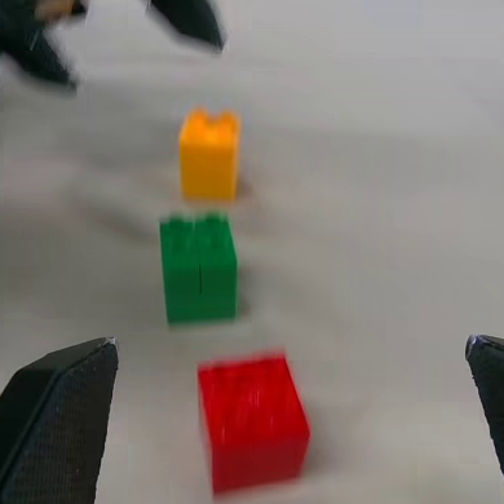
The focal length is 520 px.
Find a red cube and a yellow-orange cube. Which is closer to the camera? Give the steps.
Red cube: at (256, 421), depth ≈ 14.9 cm
Yellow-orange cube: at (210, 137), depth ≈ 26.7 cm
Depths: 14.9 < 26.7
Closer to the camera: red cube
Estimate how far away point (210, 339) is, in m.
0.216
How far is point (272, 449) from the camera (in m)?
0.148
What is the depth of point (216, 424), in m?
0.148
